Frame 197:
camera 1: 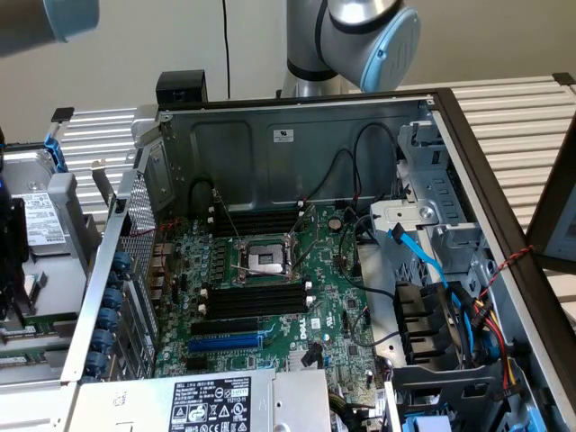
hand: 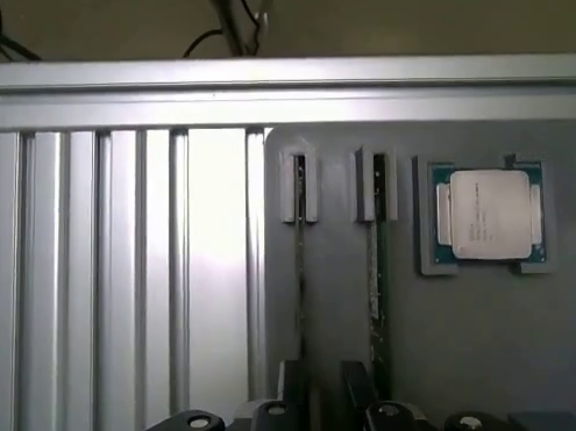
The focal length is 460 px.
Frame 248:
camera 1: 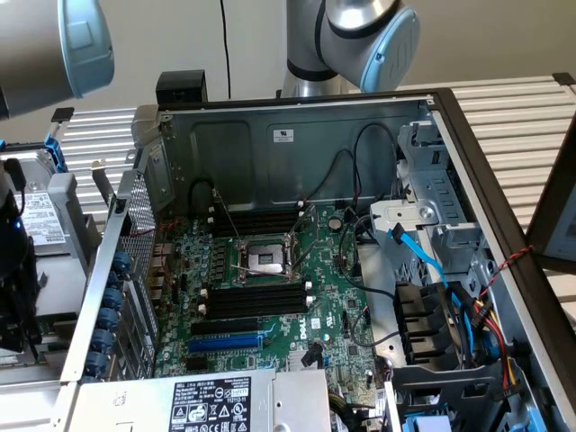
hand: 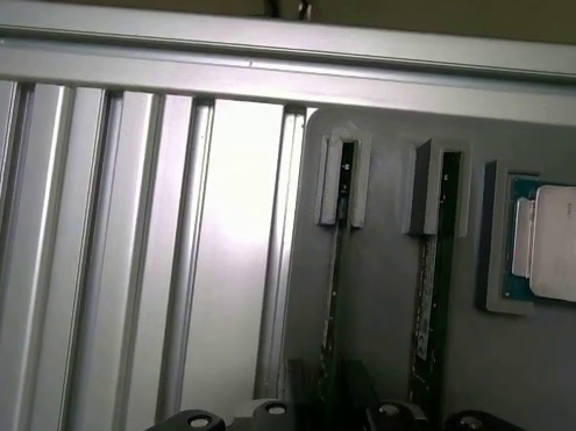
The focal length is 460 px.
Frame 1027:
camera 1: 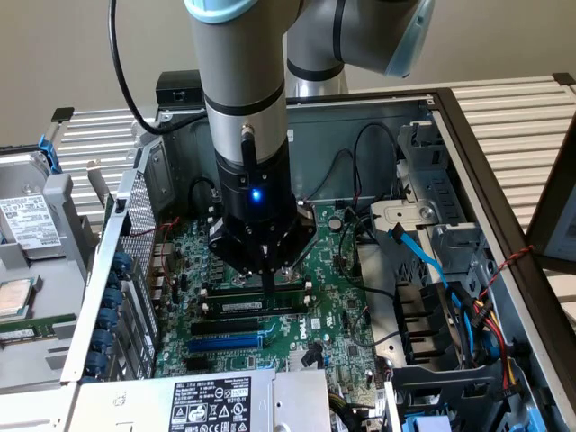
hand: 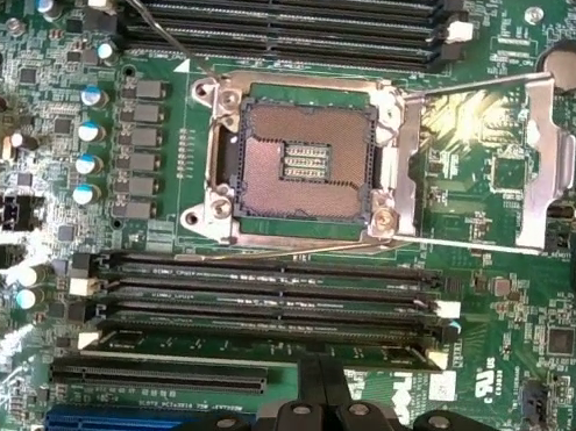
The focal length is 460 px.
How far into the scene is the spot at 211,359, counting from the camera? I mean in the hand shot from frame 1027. Depth: 17.0 cm.
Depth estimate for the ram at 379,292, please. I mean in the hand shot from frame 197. It's 21.6 cm away.
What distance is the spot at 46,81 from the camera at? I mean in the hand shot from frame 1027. The spot at 46,81 sits about 19.6 cm away.
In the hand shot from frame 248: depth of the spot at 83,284 Approximately 19.2 cm.
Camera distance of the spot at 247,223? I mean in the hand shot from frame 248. Its depth is about 19.1 cm.
